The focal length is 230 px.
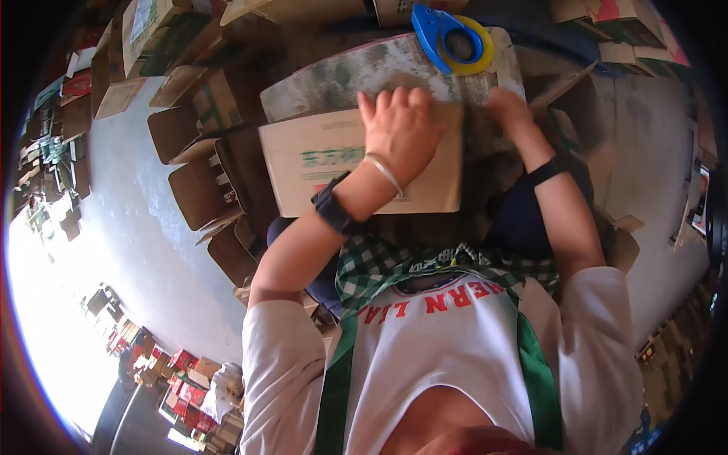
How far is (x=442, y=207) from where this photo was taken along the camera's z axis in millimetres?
354

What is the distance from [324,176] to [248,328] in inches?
9.58

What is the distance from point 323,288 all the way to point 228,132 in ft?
1.41

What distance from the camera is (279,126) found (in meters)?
0.31

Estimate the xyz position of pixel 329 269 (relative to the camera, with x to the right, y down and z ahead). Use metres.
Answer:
(-0.070, 0.082, 0.415)

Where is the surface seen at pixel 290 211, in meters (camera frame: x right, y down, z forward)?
(-0.135, -0.022, 0.390)

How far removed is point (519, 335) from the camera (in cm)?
15.4

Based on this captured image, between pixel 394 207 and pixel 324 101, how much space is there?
29.4 cm

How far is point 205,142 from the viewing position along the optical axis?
1.223 ft

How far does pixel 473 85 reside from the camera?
39.6 cm

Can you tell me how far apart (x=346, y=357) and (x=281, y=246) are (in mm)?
148

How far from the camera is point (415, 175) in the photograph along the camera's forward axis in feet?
0.83

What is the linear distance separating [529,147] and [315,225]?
0.30m

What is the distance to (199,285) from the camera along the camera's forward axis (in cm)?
127.9

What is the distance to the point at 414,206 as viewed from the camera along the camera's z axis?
0.36 m

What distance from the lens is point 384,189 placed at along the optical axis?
24.0 cm

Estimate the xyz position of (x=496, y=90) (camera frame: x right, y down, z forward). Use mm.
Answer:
(215, -224, 306)

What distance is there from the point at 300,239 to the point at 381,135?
14.6cm
